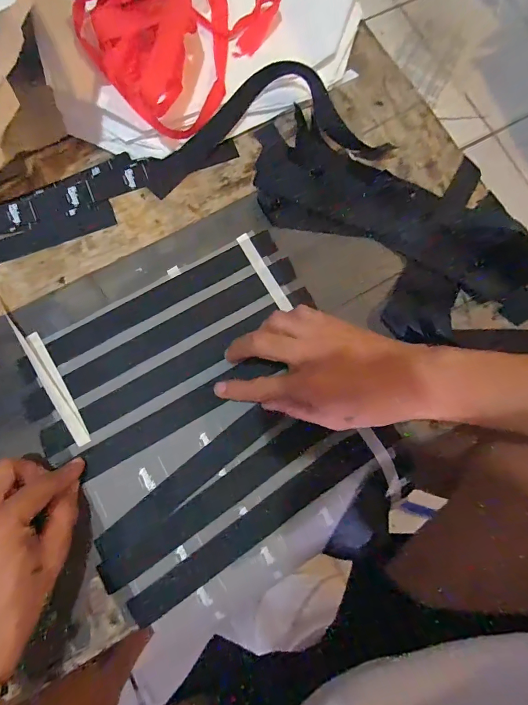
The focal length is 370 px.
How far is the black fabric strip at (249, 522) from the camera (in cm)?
32.7
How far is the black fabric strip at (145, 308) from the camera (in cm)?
37.8
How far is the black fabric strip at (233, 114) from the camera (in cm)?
40.0
